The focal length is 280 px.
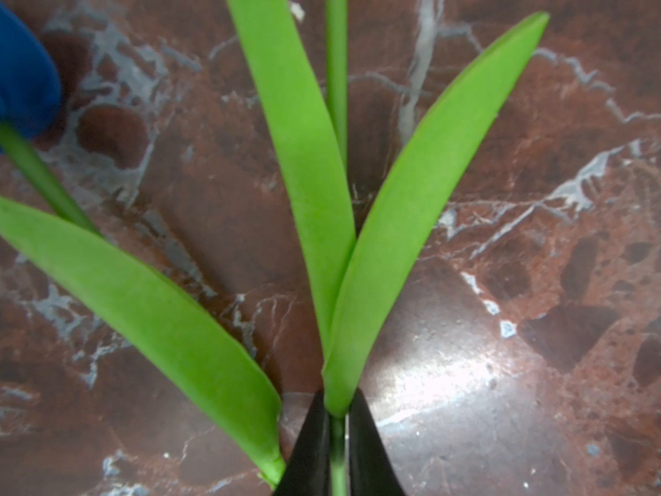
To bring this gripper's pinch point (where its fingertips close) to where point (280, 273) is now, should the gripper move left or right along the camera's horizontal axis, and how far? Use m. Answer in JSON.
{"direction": "left", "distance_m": 0.018}

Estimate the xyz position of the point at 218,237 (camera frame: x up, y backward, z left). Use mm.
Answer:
(3, -87, 34)

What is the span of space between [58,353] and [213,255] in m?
0.063

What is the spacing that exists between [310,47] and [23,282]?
0.111m

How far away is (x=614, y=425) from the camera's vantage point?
0.097 m

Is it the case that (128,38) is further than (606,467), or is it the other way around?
(606,467)

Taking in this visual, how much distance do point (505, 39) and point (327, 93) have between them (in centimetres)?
4.9

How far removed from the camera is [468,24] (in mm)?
74

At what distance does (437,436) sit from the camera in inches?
3.90

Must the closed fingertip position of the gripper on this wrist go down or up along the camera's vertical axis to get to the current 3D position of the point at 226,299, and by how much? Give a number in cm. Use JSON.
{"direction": "up", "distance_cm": 3.5}

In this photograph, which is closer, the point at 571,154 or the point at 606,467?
the point at 571,154

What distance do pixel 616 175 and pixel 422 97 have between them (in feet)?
0.207

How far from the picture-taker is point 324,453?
73 mm

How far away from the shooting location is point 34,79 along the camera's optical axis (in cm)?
7.1

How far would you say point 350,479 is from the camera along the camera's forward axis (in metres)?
0.073

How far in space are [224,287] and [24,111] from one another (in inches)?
2.54

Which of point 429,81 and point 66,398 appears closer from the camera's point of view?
point 429,81

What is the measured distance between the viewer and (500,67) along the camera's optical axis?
0.231 feet

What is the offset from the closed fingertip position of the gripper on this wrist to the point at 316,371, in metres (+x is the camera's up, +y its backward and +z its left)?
(0.011, -0.001, 0.007)

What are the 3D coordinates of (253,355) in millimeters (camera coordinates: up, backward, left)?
(-34, -94, 26)

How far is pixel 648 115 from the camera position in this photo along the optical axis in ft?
0.252

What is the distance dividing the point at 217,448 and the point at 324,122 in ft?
0.359

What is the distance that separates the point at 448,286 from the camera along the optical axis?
0.289ft

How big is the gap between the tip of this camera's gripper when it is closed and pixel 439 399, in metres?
0.036

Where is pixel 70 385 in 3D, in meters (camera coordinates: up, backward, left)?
(-0.044, -0.098, 0.088)
